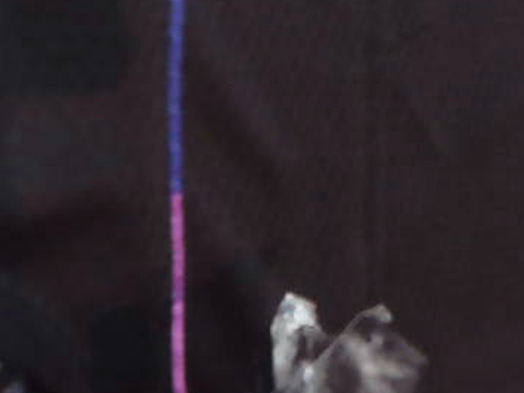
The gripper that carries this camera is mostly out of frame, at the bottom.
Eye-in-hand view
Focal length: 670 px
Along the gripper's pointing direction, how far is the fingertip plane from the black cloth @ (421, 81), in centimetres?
7
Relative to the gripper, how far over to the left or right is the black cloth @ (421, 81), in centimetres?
6 right
